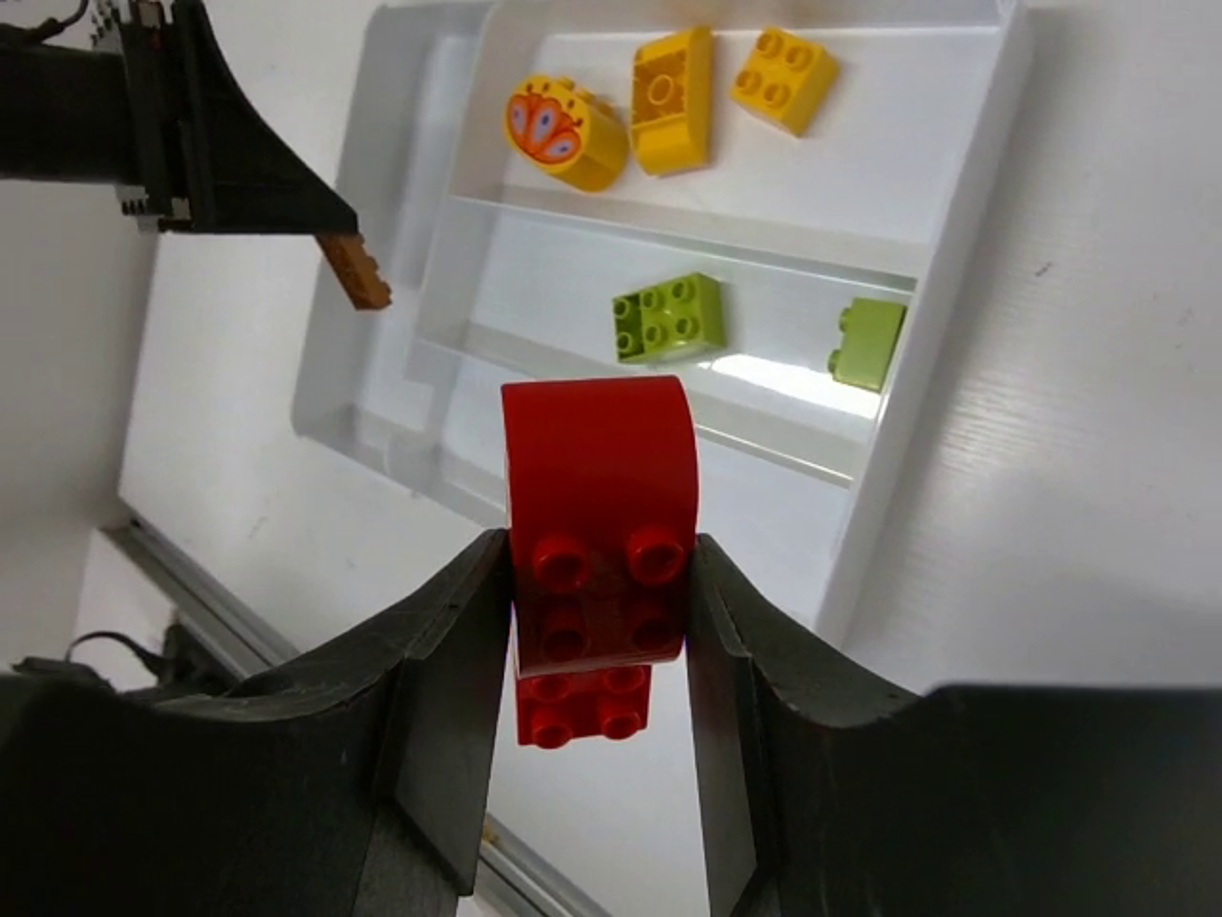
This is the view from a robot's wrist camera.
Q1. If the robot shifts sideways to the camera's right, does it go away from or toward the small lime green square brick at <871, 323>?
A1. toward

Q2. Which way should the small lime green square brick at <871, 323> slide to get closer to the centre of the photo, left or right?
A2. left

